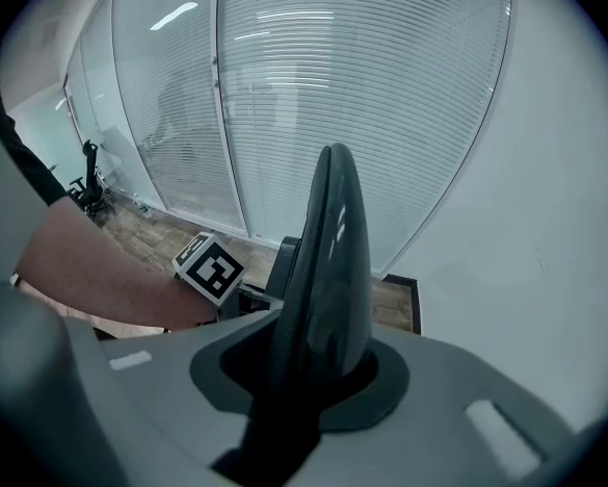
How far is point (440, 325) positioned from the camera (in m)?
0.746

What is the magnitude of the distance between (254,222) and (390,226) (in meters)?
0.980

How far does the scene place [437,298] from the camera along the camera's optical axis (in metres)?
0.855

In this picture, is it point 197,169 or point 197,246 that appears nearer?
point 197,246

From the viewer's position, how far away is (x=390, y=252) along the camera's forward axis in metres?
1.034

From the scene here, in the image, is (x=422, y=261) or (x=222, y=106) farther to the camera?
(x=422, y=261)

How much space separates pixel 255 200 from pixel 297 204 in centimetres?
31.3

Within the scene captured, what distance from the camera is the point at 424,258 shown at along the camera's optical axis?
37.73 inches

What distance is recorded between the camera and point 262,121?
0.627 meters

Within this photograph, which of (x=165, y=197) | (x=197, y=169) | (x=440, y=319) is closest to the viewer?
(x=440, y=319)

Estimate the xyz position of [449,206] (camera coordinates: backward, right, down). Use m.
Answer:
(-0.632, 0.765, -0.185)

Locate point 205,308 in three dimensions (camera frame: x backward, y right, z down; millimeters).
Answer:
(-184, -132, 88)

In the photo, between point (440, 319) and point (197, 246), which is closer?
point (197, 246)

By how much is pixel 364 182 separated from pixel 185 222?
1.806 meters

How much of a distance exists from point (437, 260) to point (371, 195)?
28.31 inches

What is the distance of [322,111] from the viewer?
0.540 metres

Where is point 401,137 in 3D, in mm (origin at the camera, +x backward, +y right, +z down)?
(-518, 415, -444)

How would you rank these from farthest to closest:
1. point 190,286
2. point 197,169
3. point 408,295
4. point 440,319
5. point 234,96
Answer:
point 408,295
point 197,169
point 440,319
point 234,96
point 190,286

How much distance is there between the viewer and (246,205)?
1096 mm

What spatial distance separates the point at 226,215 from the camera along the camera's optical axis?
127.2 centimetres

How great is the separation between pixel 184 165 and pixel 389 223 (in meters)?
1.520

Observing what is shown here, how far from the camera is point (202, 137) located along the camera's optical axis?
0.759 m

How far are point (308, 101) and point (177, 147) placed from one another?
1010 mm
